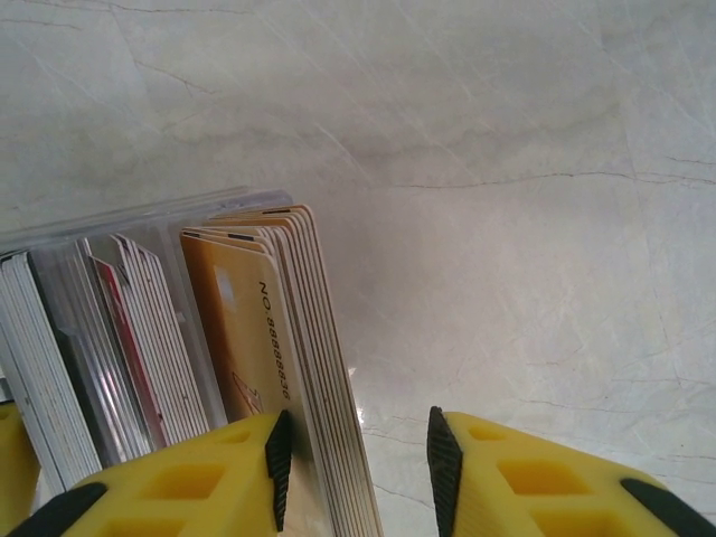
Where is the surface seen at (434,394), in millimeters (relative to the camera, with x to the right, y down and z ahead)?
(32, 49, 172)

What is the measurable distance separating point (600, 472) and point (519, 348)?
108 millimetres

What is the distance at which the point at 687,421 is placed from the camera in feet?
0.577

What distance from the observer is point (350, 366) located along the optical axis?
16.9 cm

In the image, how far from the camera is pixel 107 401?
110mm

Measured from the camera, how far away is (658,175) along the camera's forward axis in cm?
15.4

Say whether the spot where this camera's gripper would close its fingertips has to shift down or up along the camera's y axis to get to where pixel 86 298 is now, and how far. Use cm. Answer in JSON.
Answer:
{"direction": "up", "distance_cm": 2.8}

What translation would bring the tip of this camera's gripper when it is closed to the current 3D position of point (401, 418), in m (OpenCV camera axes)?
(0.018, 0.024, 0.082)

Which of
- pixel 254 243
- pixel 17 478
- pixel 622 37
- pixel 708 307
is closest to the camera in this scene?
pixel 254 243

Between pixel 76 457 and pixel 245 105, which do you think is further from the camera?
pixel 245 105

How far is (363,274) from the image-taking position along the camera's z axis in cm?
16.1

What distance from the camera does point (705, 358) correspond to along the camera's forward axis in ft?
0.558

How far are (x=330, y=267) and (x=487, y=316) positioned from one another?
6.1cm

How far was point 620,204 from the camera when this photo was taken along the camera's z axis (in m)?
0.156

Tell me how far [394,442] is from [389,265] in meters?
0.073

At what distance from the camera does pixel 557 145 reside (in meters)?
0.151

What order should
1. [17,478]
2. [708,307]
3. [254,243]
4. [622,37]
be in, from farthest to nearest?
1. [708,307]
2. [622,37]
3. [17,478]
4. [254,243]

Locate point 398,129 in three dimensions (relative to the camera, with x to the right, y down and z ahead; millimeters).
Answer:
(16, -48, 150)

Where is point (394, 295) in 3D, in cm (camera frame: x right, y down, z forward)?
(1.5, 1.0, 16.3)

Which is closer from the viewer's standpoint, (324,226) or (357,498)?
(357,498)

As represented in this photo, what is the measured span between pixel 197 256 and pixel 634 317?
0.519 ft

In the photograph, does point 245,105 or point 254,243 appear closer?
point 254,243

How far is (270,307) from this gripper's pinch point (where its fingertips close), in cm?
3.4

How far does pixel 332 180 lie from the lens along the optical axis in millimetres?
153

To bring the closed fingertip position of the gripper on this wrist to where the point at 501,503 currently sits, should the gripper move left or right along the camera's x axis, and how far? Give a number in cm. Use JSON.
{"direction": "right", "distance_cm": 1.8}

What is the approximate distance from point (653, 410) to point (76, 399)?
0.665ft

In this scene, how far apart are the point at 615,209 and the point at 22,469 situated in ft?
0.652
